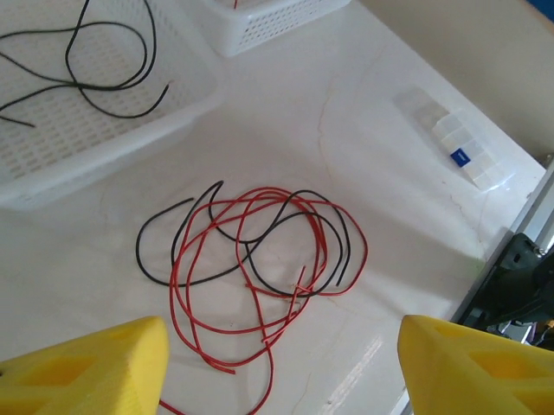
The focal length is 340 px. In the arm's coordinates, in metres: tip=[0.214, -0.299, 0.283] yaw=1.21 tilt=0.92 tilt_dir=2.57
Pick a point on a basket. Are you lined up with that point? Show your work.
Basket: pixel (39, 157)
Spot straight below the gripper: (213, 359)
Error right in the picture ≈ -0.195 m
Error up in the picture ≈ 0.193 m
Picture right, in the arm's axes = (cos(yaw), sin(yaw)) = (cos(1.21), sin(1.21)) = (0.353, 0.936)
Picture up, in the arm's axes = (-sin(yaw), cos(yaw)) = (-0.936, 0.353)
Move = error right × picture right + error up × picture up = -0.195 × (0.353, 0.936) + 0.193 × (-0.936, 0.353) = (-0.249, -0.114) m
New position = tip + move = (0.214, -0.299) + (-0.249, -0.114) = (-0.035, -0.413) m
Length of the move = √((-0.249)² + (-0.114)²) = 0.274 m
Lined up (within 0.02 m)? 0.274 ≥ 0.02, so no
